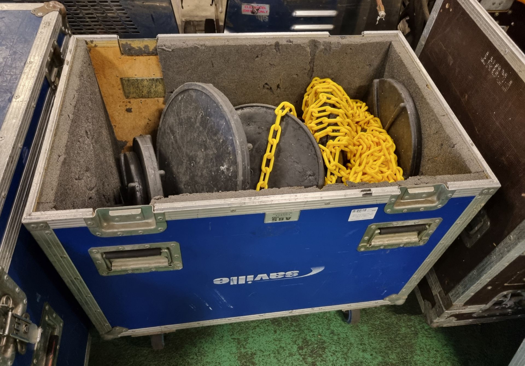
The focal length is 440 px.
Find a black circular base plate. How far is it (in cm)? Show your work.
Location: (201, 142)
Edge pixels: (188, 83), (212, 191)
Size in the image = √((212 - 188)² + (191 - 83)²) = 111 px
Actual size ≈ 22.6 cm
Distance from the camera = focal length · actual size / size in the image = 440 · 22.6 / 111 = 89.6 cm
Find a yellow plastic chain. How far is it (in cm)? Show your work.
Location: (349, 136)
Edge pixels: (309, 85), (389, 181)
Size in the image = √((389 - 309)² + (181 - 85)²) = 125 px
Actual size ≈ 29.3 cm
Distance from the camera = focal length · actual size / size in the image = 440 · 29.3 / 125 = 103.1 cm
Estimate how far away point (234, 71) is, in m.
1.070
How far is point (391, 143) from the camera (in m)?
1.012
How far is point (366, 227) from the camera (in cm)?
79.3
